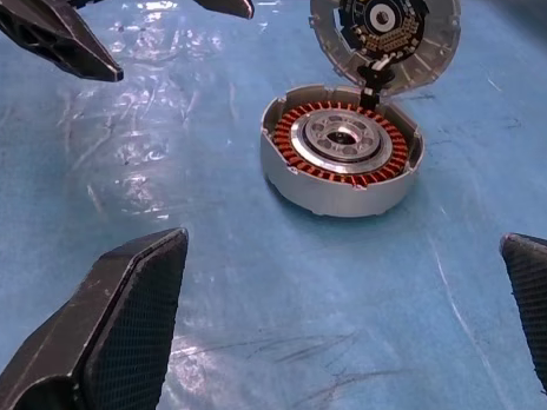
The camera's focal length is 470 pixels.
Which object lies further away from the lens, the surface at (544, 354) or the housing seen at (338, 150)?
The housing seen at (338, 150)
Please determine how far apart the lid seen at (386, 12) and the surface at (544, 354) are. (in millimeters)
219 mm
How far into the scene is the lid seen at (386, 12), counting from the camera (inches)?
10.1 in
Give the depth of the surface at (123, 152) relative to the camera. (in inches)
11.6 in
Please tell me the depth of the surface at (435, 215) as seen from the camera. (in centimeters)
27.2 cm
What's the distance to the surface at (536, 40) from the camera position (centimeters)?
44.4 cm
